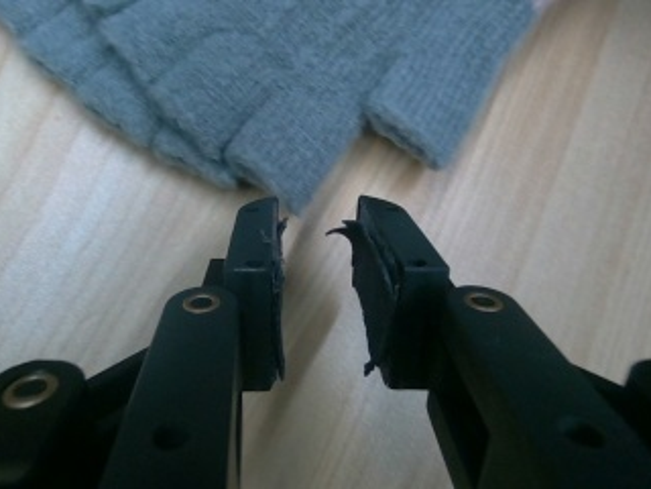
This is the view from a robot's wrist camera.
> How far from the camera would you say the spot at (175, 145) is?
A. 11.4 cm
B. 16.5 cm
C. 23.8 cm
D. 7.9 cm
A
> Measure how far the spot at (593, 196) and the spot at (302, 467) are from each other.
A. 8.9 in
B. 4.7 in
B
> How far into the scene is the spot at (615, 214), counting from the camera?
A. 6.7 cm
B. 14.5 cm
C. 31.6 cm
B
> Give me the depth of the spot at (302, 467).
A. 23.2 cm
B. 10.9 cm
B
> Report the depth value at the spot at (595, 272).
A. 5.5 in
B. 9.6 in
A
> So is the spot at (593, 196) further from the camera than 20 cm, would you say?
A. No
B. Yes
A
